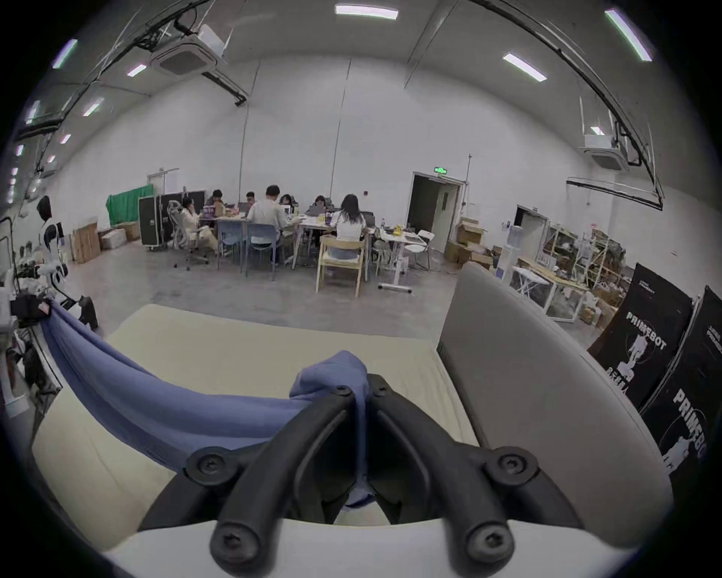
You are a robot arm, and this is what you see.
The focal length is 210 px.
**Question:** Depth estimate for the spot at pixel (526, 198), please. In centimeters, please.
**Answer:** 530.4 cm

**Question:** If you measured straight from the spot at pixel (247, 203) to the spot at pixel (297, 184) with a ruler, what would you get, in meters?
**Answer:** 1.651 m

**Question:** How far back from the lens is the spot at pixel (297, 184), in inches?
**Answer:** 195.2 in

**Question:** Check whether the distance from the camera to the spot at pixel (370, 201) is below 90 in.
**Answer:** No

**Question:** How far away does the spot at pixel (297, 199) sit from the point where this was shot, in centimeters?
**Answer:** 512.1 cm

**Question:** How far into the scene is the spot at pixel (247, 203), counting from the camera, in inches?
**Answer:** 149.5 in

